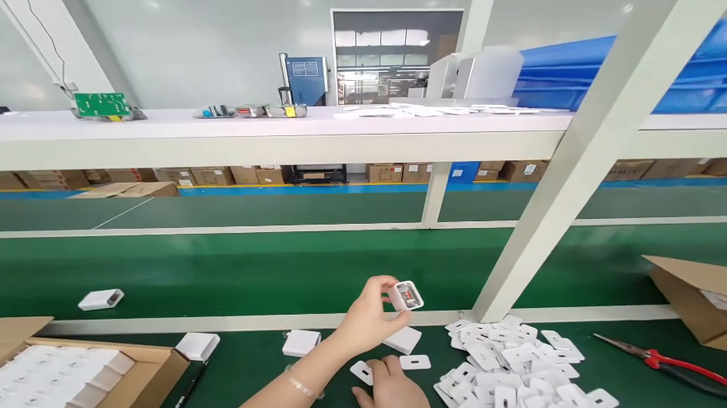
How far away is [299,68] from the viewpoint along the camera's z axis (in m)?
2.784

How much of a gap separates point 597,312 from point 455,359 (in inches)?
13.54

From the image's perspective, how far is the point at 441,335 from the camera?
447 mm

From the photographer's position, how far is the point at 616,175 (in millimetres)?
3616

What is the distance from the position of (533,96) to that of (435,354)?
2.218 ft

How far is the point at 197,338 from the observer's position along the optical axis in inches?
16.46

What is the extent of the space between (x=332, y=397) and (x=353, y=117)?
1.696 feet

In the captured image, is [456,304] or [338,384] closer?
[338,384]

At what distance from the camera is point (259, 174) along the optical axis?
343.6 centimetres

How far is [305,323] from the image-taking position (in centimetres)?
45.7

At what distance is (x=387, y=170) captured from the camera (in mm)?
3394

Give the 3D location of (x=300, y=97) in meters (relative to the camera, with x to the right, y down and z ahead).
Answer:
(-0.670, -1.463, 3.005)

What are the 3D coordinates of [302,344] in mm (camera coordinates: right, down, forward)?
(-105, 319, 404)

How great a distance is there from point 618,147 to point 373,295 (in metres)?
0.349

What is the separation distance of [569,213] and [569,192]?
40mm

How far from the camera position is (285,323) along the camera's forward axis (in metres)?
0.455

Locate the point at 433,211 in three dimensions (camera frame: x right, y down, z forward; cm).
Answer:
(21.7, 3.3, 83.0)

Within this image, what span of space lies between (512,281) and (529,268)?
4.0 cm

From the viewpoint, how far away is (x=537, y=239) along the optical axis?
35.4 cm
